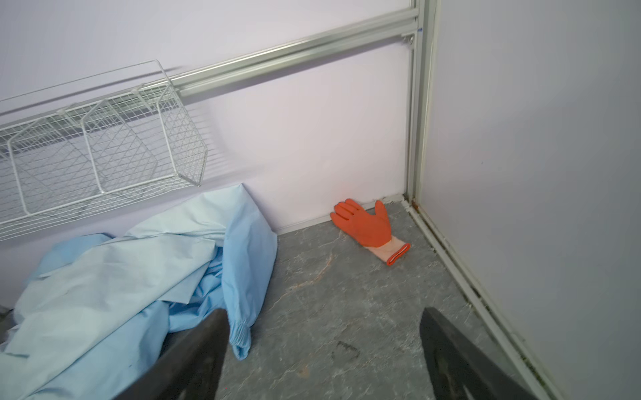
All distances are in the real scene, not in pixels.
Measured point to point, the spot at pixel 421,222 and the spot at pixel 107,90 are 27 in apart.
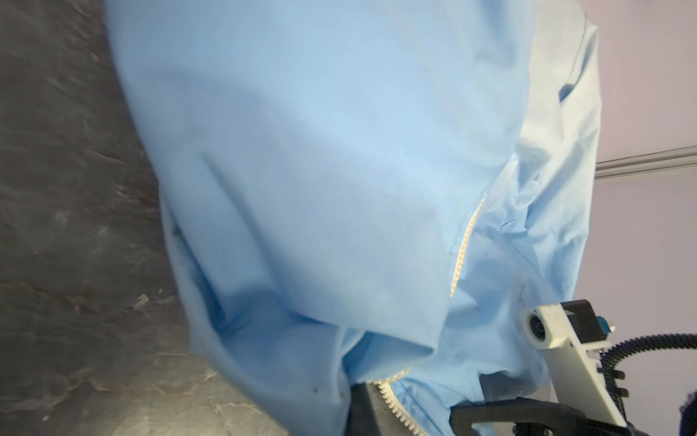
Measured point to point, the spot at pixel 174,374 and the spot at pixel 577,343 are 11 in apart.
